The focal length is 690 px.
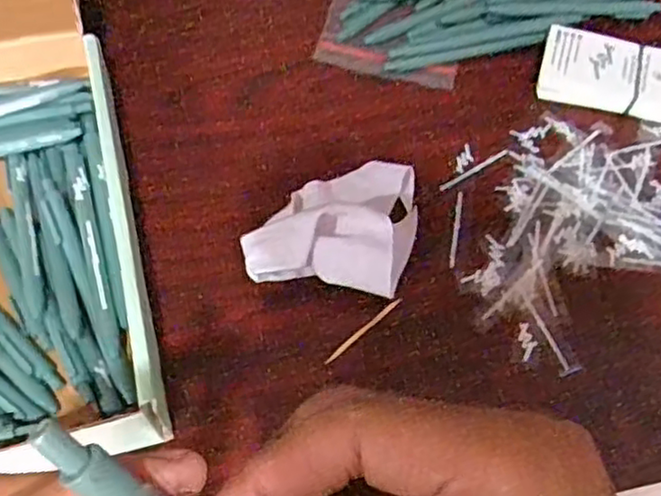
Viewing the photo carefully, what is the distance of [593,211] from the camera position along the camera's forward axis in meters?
0.437

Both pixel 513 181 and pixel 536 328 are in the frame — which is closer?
pixel 536 328

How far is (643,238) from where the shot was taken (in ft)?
1.409

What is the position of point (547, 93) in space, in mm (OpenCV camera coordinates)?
(148, -104, 483)

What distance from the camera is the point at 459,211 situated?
17.22 inches

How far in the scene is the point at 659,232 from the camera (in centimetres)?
43.2

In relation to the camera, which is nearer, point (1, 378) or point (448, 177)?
point (1, 378)

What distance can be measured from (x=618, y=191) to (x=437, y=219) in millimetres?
119

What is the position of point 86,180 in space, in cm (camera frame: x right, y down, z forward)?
(-14.3, -3.9, 40.9)

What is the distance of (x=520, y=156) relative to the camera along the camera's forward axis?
459mm

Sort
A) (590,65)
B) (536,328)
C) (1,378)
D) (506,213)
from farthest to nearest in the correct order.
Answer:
(590,65) → (506,213) → (536,328) → (1,378)

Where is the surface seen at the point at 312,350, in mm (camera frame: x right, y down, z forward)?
(-10, 59, 389)

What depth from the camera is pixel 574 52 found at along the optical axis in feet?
1.591

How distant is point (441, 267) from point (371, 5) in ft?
0.695

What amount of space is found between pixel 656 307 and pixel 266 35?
311 mm

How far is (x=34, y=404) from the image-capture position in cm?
34.7

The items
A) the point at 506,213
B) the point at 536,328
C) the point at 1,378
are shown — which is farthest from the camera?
the point at 506,213

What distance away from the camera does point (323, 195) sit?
430 millimetres

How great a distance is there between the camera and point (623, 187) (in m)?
0.448

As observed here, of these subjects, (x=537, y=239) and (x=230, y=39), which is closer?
(x=537, y=239)

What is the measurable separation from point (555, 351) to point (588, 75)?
7.98 inches

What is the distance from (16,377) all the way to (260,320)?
0.440 ft

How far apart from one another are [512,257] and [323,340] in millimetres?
127
